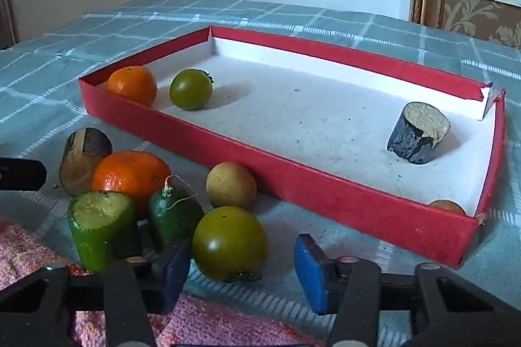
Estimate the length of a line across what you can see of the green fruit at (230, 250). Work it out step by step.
Real span ≈ 3.3 cm
Edges: (226, 207), (233, 280)
Span in the image = √((233 - 226)² + (280 - 207)²) = 73 px
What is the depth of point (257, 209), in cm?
20.3
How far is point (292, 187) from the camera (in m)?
0.196
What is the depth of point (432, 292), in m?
0.072
